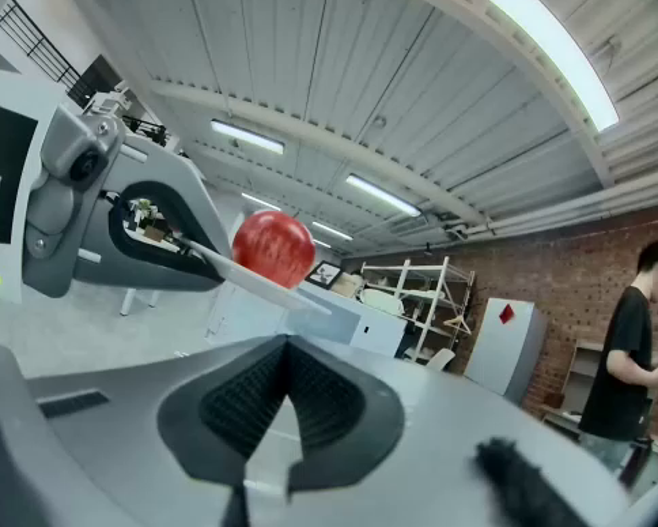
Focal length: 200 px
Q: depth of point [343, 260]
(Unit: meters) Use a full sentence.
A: The range from the camera to point [343, 260] is 5.58 metres.
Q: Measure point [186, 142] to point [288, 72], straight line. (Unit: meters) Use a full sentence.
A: Point [288, 72] lies at a distance from point [186, 142] of about 2.91 metres.
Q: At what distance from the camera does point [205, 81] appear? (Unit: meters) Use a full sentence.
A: The distance between the lens and point [205, 81] is 1.70 metres.
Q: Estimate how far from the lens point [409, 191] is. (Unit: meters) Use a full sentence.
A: Point [409, 191] appears at a camera distance of 2.97 metres.
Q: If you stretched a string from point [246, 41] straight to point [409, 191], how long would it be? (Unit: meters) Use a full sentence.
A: The real-world distance between point [246, 41] and point [409, 191] is approximately 2.85 metres.
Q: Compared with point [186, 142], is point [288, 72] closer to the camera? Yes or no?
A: yes
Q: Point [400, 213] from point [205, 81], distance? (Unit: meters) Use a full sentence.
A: The distance from point [400, 213] to point [205, 81] is 3.79 metres.
